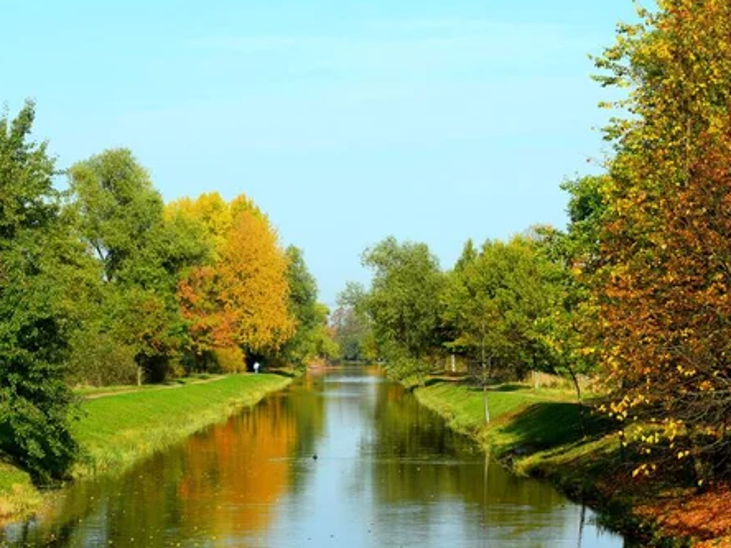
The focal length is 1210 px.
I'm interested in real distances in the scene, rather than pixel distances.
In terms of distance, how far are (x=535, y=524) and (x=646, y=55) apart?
51.4ft

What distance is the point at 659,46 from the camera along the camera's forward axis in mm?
32033

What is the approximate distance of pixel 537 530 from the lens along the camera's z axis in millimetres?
38448

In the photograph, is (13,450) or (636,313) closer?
(636,313)

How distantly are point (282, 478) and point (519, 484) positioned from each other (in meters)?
10.4

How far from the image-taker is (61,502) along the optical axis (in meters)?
43.2

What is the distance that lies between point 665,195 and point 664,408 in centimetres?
567

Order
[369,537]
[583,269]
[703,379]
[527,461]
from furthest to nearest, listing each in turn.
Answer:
1. [527,461]
2. [583,269]
3. [369,537]
4. [703,379]

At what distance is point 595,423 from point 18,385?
2659cm

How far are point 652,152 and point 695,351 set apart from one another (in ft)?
20.8

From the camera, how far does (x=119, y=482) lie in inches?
1948

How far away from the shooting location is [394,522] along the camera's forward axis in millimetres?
40689

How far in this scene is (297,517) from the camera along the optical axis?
41.7 m

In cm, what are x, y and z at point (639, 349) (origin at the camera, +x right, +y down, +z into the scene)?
(703, 194, 3093)

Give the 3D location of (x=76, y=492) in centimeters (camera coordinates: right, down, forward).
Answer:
(-1097, 831, 4599)

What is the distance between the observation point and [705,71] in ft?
101

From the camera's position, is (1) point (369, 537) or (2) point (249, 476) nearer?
(1) point (369, 537)

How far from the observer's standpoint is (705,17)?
3053 centimetres

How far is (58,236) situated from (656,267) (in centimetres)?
4791

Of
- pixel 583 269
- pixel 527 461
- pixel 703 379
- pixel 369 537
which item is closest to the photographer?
pixel 703 379

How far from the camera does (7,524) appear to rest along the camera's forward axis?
3847cm

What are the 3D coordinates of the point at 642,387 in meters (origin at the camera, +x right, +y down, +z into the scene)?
(7.12, 2.91, 30.93)

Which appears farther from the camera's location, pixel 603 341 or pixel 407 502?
pixel 407 502
